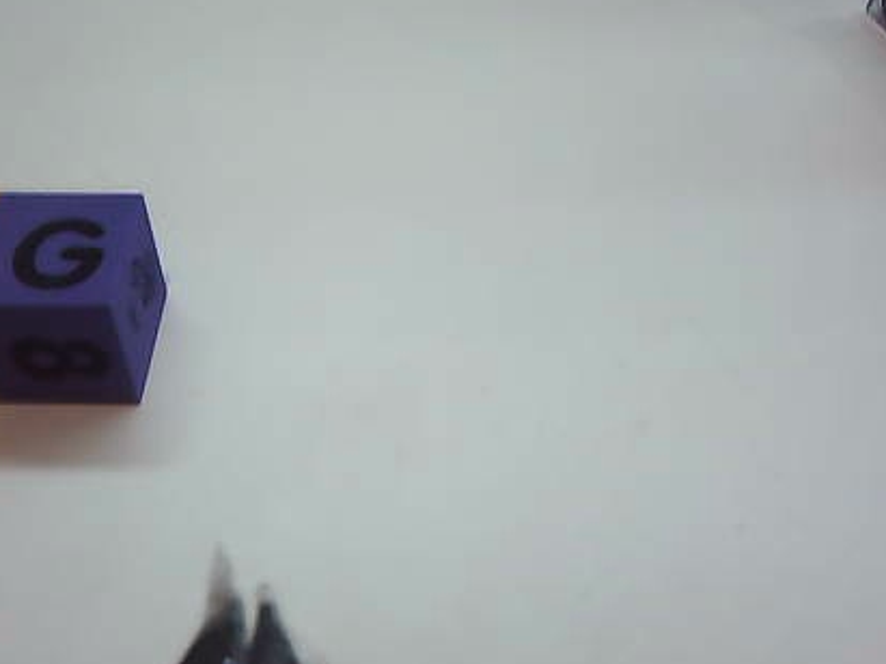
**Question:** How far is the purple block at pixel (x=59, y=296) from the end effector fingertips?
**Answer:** 21.9 centimeters.

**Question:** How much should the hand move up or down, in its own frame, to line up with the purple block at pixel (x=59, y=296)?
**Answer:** Down 8.9 centimeters.

